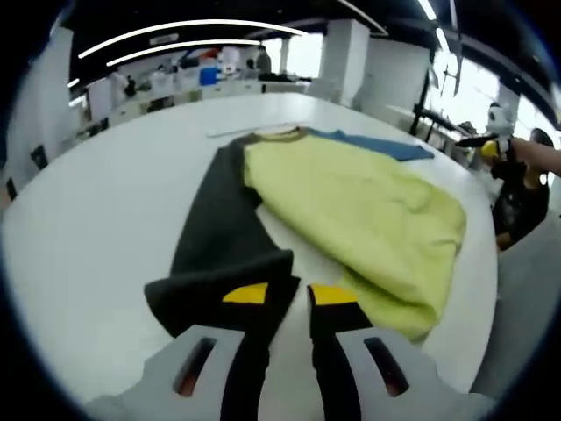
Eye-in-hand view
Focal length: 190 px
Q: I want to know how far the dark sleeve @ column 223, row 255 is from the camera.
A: ~14.9 centimeters
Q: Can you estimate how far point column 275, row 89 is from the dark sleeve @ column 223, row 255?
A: ~282.8 centimeters
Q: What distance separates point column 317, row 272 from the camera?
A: ~15.1 centimeters
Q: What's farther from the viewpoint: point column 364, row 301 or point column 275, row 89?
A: point column 275, row 89
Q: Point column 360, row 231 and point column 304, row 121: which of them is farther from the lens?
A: point column 304, row 121
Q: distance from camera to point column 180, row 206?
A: ~19.4 centimeters
